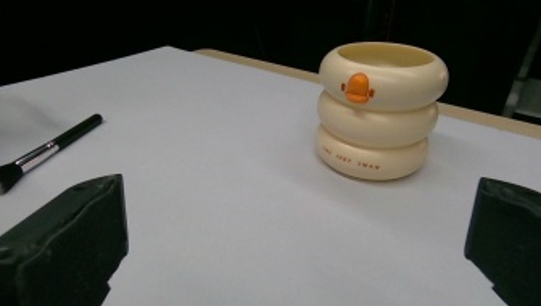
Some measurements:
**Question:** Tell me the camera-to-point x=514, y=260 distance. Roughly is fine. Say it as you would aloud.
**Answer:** eight centimetres

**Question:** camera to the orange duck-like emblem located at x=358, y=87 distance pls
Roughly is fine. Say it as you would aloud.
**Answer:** twenty-six centimetres

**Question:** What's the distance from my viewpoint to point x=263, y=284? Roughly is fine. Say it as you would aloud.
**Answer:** twenty-one centimetres

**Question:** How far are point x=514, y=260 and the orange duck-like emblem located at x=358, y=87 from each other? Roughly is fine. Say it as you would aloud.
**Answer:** twenty centimetres

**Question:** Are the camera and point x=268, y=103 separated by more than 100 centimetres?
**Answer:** no

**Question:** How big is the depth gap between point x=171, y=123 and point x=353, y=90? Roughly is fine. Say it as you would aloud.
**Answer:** fourteen centimetres

